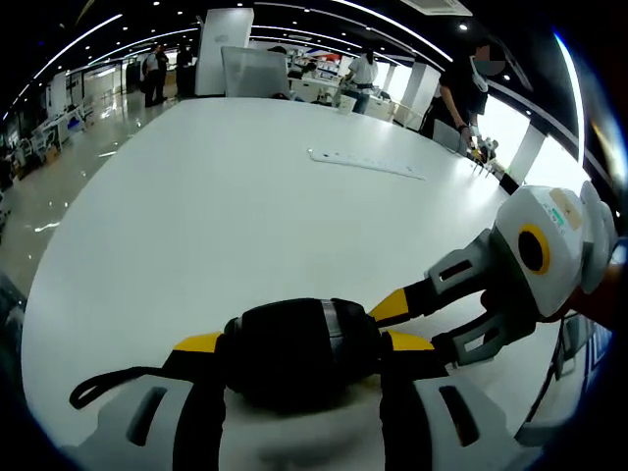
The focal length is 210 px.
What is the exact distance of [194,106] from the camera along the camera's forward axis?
0.552 meters

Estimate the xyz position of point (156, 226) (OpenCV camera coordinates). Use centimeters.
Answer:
(-17.9, -1.4, 19.4)

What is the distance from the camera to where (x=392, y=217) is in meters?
0.297

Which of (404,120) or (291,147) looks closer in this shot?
(291,147)

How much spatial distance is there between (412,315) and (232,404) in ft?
0.483

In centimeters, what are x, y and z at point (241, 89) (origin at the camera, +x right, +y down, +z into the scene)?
(-32.1, -70.8, 76.2)

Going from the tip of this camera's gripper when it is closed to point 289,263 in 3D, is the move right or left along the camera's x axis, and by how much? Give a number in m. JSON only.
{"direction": "left", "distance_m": 0.023}

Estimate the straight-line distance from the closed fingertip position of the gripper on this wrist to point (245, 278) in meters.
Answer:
0.093

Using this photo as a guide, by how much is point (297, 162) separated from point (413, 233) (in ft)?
0.743

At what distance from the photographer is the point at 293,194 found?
28.0 centimetres

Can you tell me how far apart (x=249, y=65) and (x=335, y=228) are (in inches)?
40.11

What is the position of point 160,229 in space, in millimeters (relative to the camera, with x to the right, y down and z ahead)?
(-170, -11, 193)

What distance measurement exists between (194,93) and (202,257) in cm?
540.2

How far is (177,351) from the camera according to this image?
72 mm

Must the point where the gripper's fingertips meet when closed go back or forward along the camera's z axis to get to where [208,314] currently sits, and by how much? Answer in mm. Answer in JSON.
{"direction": "forward", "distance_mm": 34}

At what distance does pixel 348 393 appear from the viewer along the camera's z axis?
0.423 ft

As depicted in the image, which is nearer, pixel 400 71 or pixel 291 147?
pixel 291 147

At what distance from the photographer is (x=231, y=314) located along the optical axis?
0.156m

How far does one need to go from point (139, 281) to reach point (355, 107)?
10.061 ft

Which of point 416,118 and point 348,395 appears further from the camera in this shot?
point 416,118

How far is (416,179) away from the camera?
436 mm

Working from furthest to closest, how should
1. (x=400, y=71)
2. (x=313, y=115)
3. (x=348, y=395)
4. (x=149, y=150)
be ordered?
(x=400, y=71), (x=313, y=115), (x=149, y=150), (x=348, y=395)

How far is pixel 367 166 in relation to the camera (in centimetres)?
40.0

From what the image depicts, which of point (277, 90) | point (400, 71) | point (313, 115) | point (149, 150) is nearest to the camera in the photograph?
point (149, 150)

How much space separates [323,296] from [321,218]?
0.107m

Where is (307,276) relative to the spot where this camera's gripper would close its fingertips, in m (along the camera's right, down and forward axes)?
(-0.005, -0.022, 0.082)

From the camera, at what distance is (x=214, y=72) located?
10.267 feet
